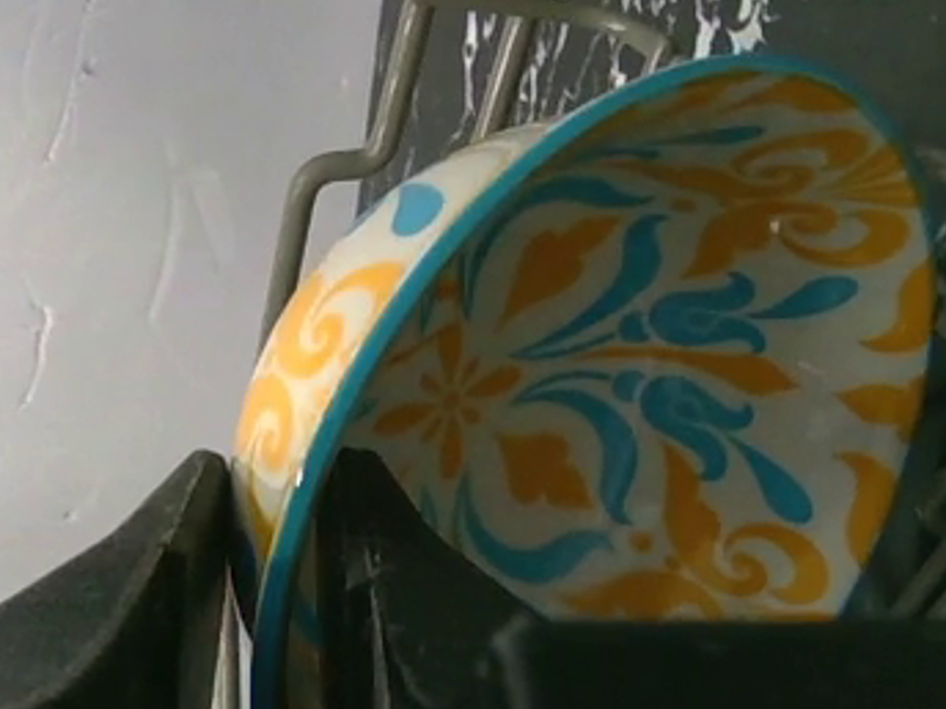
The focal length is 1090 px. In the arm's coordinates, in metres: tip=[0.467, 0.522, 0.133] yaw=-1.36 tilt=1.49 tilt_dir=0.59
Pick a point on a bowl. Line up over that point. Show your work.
Bowl: at (636, 364)
Spot straight below the gripper: (822, 490)
Offset right in the image ~ -0.002 m
Offset up in the image ~ 0.019 m
Image right, in the arm's axes = (cos(yaw), sin(yaw)) = (cos(-1.36), sin(-1.36)) = (0.209, -0.978)
Image up, in the arm's axes = (-sin(yaw), cos(yaw)) = (0.978, 0.209)
Move = offset right * image right + offset up * image up = -0.002 * (0.209, -0.978) + 0.019 * (0.978, 0.209) = (0.018, 0.006) m
Target = tip + move = (0.467, 0.522) + (0.018, 0.006) = (0.485, 0.528) m
Distance to move = sqrt(0.018**2 + 0.006**2) = 0.019 m
Lined up before the move (within 0.02 m)? 0.019 < 0.02, so yes
